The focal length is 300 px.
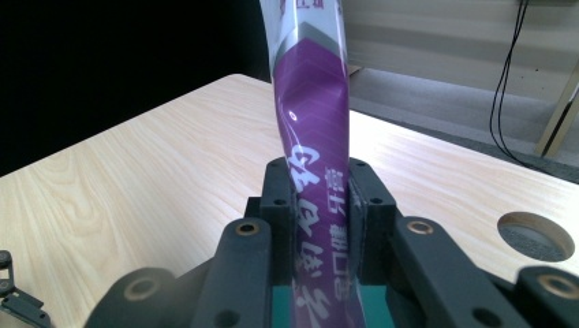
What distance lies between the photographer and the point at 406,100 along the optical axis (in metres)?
1.720

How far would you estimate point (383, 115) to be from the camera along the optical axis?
171.8 cm

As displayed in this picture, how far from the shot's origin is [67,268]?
0.931 feet

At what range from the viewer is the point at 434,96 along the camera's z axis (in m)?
1.677

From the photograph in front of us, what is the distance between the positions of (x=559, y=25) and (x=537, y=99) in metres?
0.270

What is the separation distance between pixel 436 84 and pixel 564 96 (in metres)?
0.724

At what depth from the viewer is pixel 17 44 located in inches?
21.99

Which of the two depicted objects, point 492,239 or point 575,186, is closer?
point 492,239

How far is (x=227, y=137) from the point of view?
1.416 ft

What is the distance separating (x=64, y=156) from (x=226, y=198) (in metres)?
0.309

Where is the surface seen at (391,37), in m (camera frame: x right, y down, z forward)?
(0.484, -0.596, 1.400)

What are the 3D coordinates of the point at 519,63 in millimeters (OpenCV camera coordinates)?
(863, -374, 1102)

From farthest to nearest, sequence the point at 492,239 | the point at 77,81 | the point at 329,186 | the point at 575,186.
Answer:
the point at 77,81 > the point at 575,186 > the point at 492,239 > the point at 329,186

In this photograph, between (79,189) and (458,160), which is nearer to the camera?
(458,160)

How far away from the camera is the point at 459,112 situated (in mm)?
1541

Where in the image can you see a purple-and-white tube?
(312, 122)

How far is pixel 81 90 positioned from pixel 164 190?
464 millimetres

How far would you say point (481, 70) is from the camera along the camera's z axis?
3.961 feet
